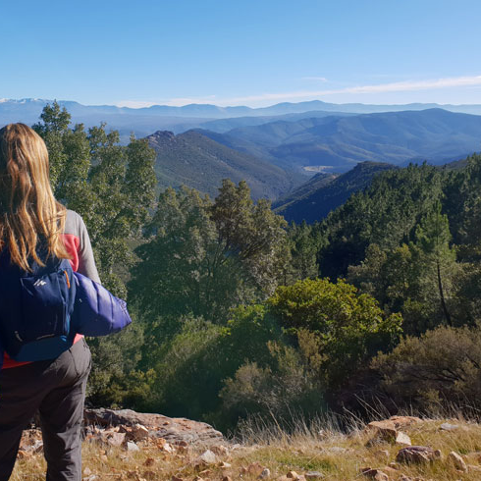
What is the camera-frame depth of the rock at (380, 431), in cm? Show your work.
Edges: (368, 423), (396, 435)
Physical size across the view ≈ 33.6 cm
Size in pixels = √((396 - 368)² + (435 - 423)²) = 30 px
Focal length ≈ 390 px
Depth = focal length × physical size / size in pixels = 390 × 33.6 / 30 = 436.8 cm
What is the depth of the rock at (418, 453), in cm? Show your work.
Edges: (396, 455), (441, 455)
Physical size across the view ≈ 39.5 cm
Size in pixels = 441 - 396 = 45 px
Depth = focal length × physical size / size in pixels = 390 × 39.5 / 45 = 342.3 cm
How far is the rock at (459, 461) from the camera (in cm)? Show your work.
Edges: (453, 451), (464, 471)
Physical size across the view ≈ 19.2 cm
Size in pixels = √((464 - 453)² + (471 - 451)²) = 23 px
Depth = focal length × physical size / size in pixels = 390 × 19.2 / 23 = 325.6 cm
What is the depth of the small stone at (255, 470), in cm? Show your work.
Edges: (242, 469), (264, 469)
Physical size across the view ≈ 19.7 cm
Size in pixels = 264 - 242 = 22 px
Depth = focal length × physical size / size in pixels = 390 × 19.7 / 22 = 349.2 cm
